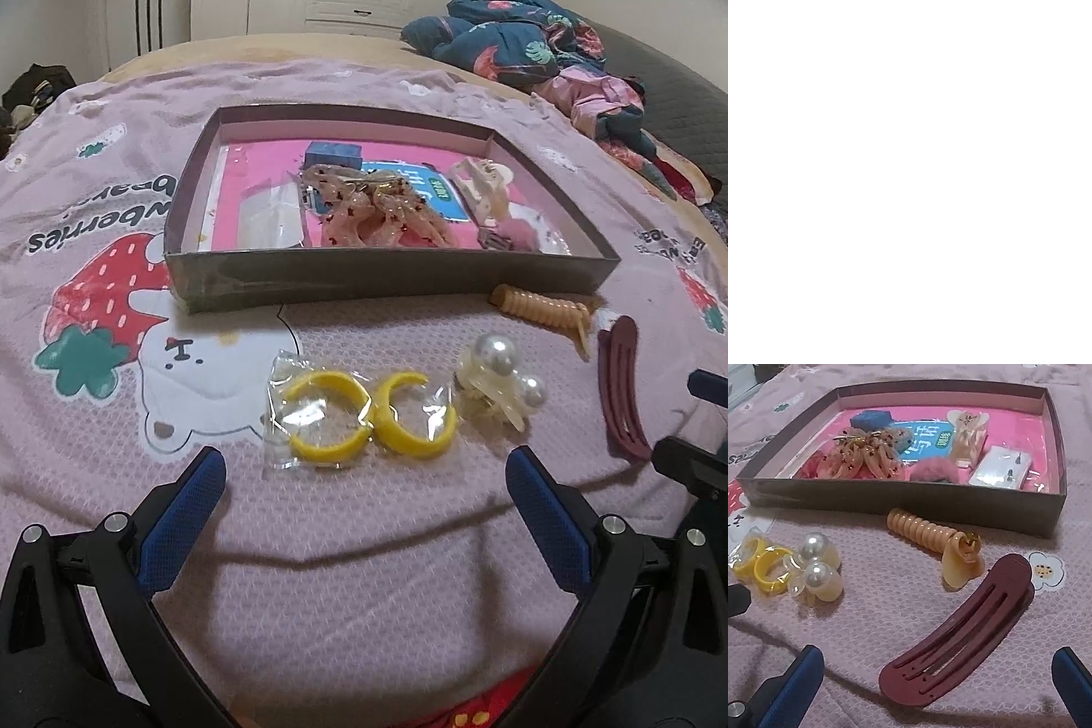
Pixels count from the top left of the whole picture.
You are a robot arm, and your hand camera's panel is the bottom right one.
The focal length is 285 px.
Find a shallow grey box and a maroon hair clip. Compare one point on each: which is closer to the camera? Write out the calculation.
Shallow grey box: pixel (904, 497), depth ≈ 19.8 cm
Maroon hair clip: pixel (961, 632), depth ≈ 15.6 cm
Comparison: 15.6 < 19.8
Closer to the camera: maroon hair clip
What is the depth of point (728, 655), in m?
0.16
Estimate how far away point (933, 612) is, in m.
0.17
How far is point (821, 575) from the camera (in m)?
0.17
